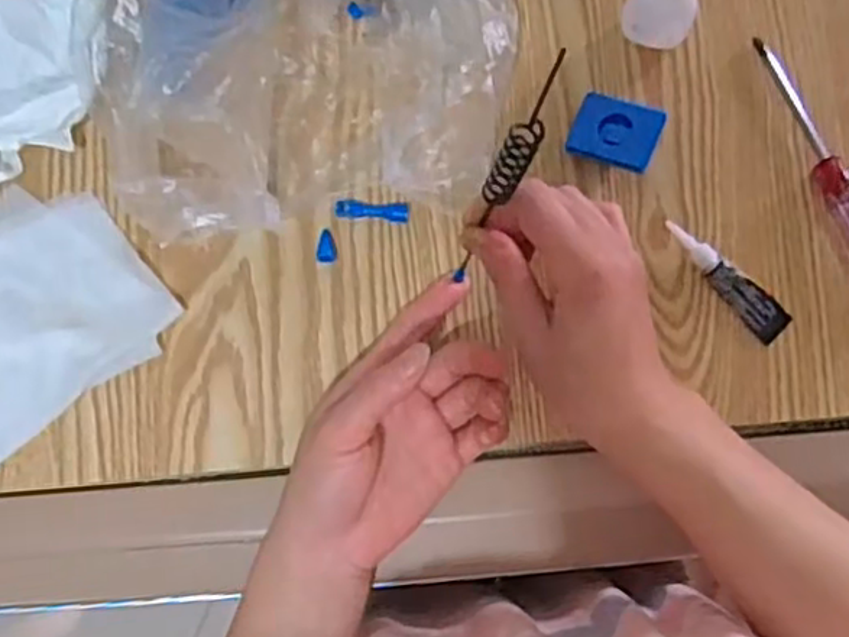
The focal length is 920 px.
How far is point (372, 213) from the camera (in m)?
0.46
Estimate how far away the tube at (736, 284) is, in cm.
47.2
